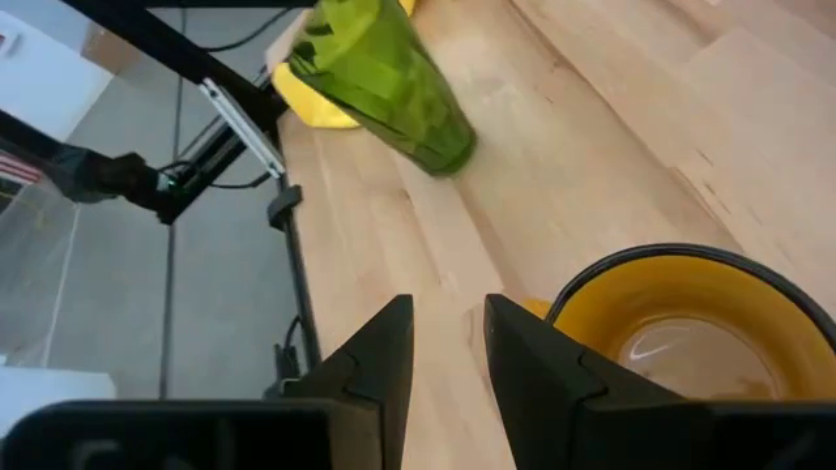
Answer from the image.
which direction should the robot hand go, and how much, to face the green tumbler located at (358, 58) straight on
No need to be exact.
48 mm left and 68 mm up in the tool frame.
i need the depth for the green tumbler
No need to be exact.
About 280 mm from the camera.
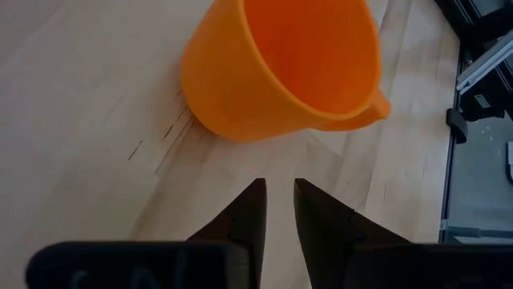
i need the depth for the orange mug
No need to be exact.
About 176 mm from the camera.
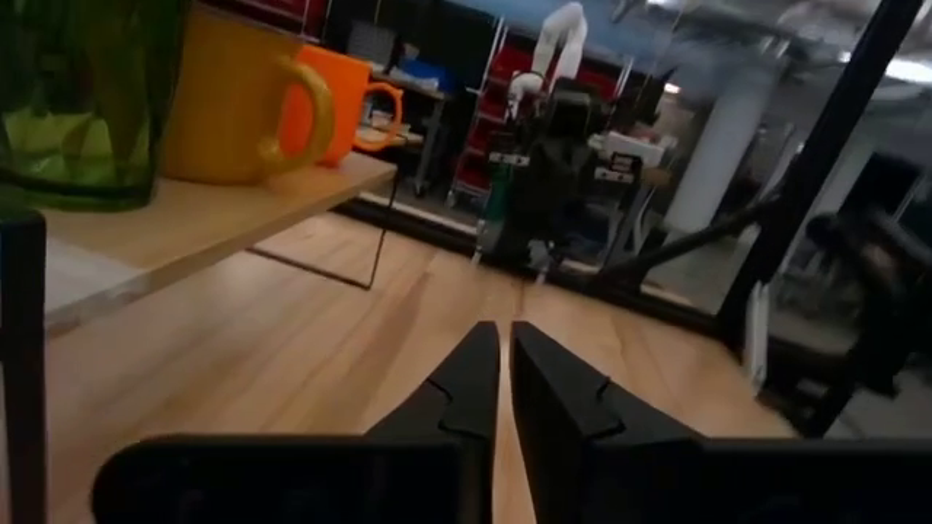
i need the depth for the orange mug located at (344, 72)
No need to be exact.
About 377 mm from the camera.
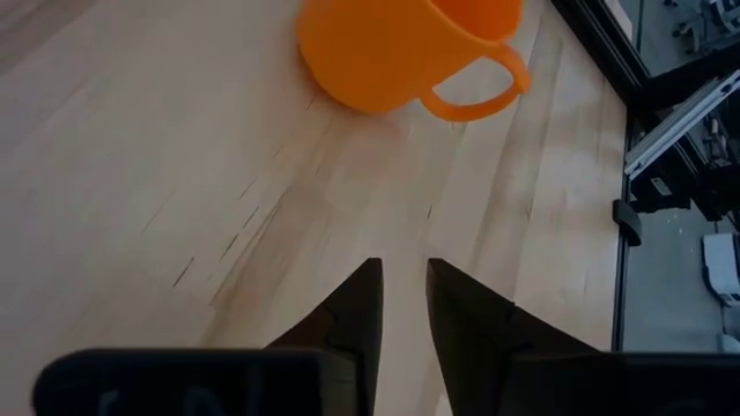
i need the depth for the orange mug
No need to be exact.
About 169 mm from the camera.
